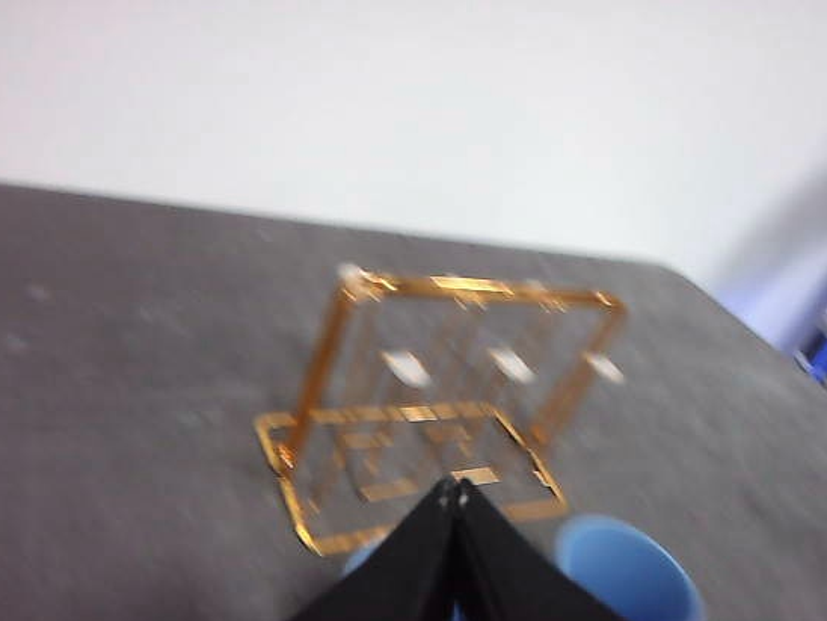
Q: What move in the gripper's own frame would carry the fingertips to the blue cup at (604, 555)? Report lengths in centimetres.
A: 9 cm right; 18 cm down; 23 cm forward
